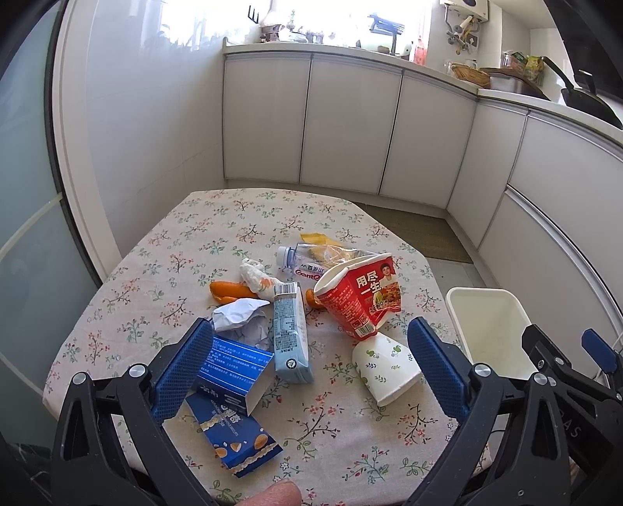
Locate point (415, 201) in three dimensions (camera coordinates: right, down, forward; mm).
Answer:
(555, -282, 1171)

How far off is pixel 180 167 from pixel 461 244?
130.9 centimetres

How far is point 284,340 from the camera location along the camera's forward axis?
24.6 centimetres

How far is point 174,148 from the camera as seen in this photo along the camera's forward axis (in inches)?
26.84

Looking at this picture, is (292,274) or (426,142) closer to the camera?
(292,274)

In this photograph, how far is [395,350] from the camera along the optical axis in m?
0.261

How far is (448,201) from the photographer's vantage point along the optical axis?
1.137 m

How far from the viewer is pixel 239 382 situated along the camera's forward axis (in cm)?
19.3

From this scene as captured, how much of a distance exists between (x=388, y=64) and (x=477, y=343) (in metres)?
1.097

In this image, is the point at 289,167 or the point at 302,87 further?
the point at 289,167

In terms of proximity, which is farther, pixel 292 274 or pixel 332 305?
pixel 292 274

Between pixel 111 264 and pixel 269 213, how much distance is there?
372 mm

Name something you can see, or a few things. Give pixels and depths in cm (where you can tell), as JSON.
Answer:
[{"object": "bin", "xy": [490, 327], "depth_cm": 43.9}, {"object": "white paper cup", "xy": [385, 368], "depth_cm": 24.4}, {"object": "red noodle cup", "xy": [358, 297]}, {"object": "plastic bottle", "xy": [307, 258], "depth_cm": 38.2}, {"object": "pale blue drink carton", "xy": [290, 336], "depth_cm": 24.8}, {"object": "floral table", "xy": [218, 233], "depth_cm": 46.6}]

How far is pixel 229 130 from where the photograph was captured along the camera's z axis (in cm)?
101.0

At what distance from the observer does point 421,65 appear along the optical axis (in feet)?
2.395

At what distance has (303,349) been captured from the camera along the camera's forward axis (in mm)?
235

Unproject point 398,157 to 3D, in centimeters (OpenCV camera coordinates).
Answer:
(42.2, -46.7, 103.6)

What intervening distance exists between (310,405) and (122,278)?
1.248ft
